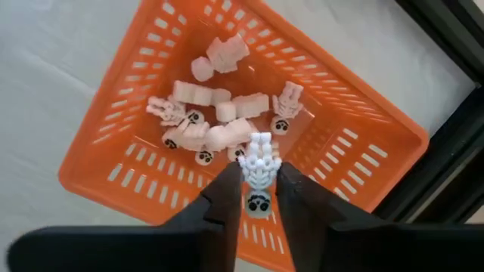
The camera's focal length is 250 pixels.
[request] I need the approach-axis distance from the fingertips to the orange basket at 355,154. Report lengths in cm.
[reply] 5.0
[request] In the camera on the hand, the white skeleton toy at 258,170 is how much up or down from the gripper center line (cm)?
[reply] 0.7 up
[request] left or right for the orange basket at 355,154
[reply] right
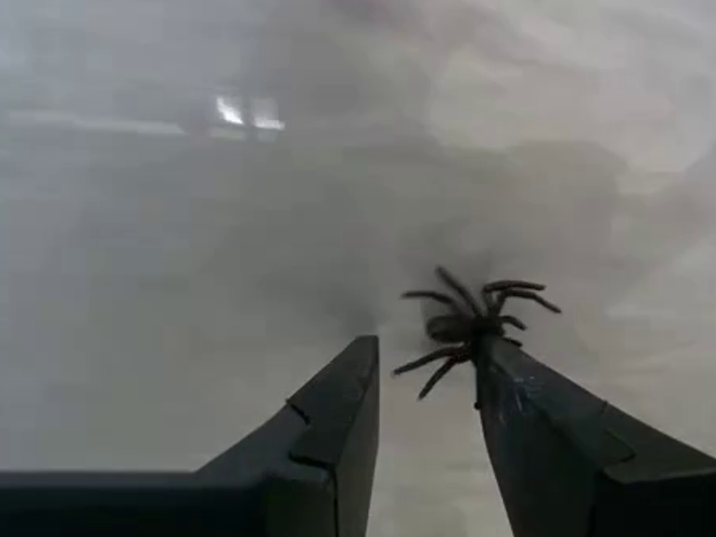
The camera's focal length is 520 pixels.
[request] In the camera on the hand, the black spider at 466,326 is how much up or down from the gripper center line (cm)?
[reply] 0.8 up
